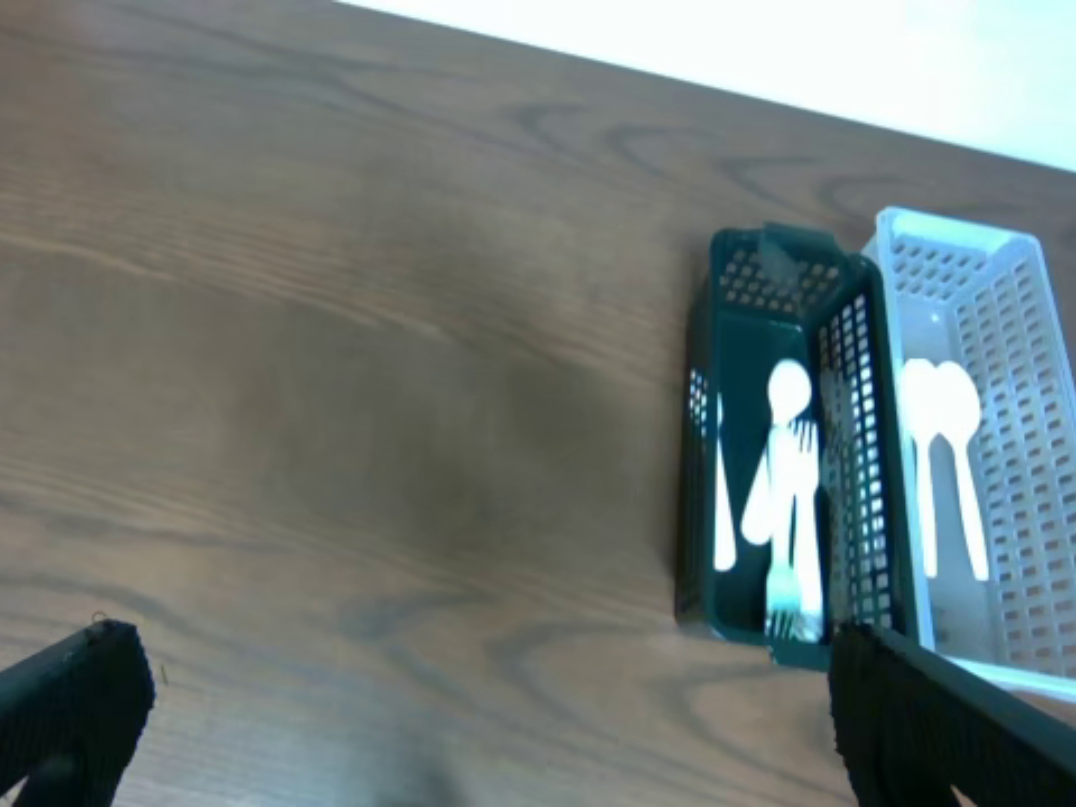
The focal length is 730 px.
Q1. How wide must the gripper open to fit around the black container? A rough figure will do. Write numbers in words.
A1. fourteen centimetres

Q2. Please tell me the depth of the white spoon @ x=792, y=391 as seen from the camera. A rough figure will do. Write numbers in words.
A2. fifty-six centimetres

Q3. how long is the black container
A rough figure will do. Write numbers in words.
A3. thirty centimetres

